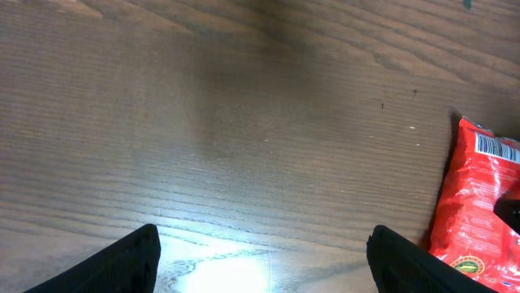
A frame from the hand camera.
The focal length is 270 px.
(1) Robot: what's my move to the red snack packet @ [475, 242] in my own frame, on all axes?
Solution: Looks like 0.196 meters to the right, 0.112 meters down and 0.106 meters forward.
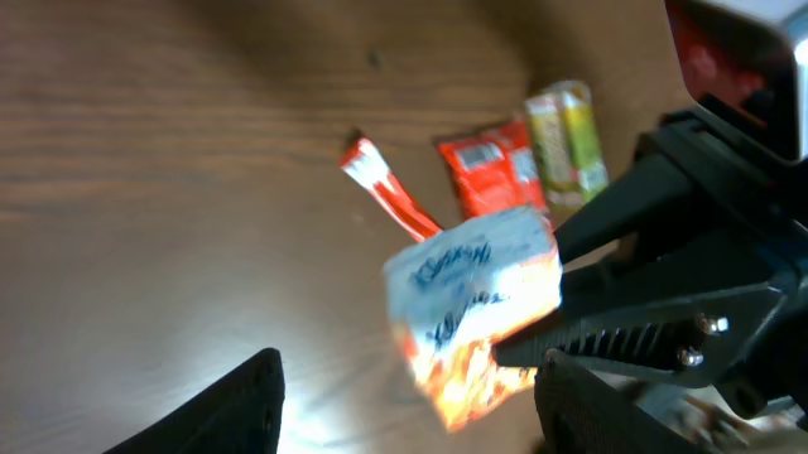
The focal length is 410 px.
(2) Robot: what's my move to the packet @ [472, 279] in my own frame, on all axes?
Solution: Looks like 0.017 meters to the right, 0.015 meters up and 0.017 meters forward.
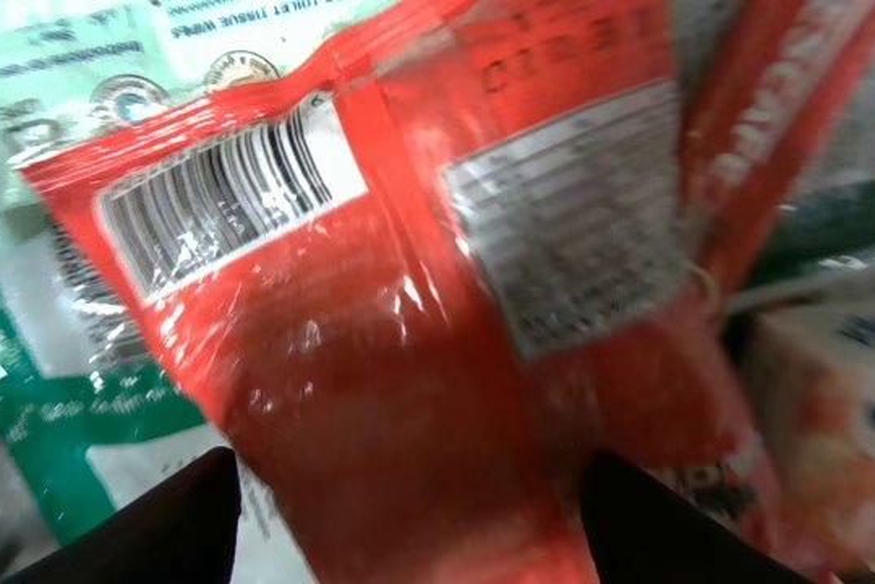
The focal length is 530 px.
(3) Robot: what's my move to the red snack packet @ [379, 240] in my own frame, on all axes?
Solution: Looks like 0.004 meters to the left, 0.043 meters up and 0.008 meters forward.
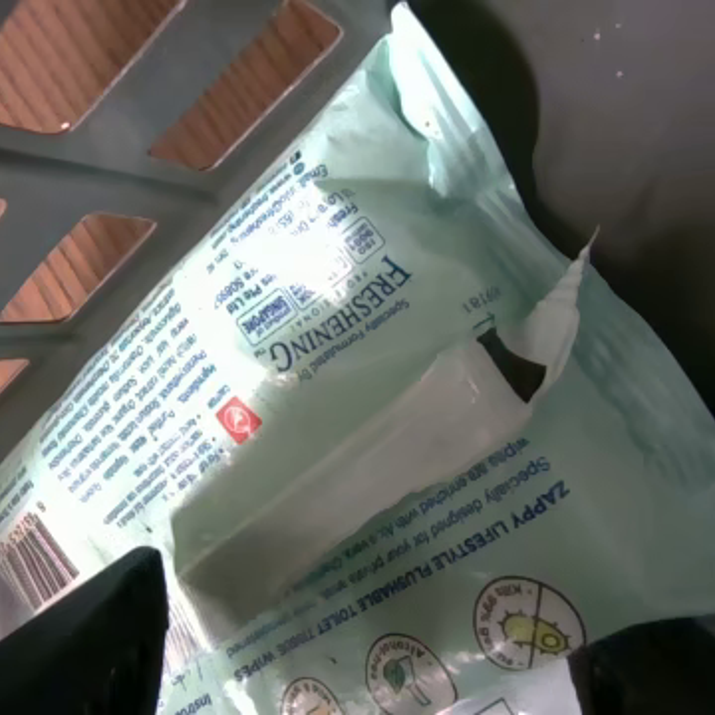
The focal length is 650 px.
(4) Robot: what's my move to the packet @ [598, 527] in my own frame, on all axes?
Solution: Looks like 0.029 meters to the right, 0.021 meters up and 0.012 meters back.
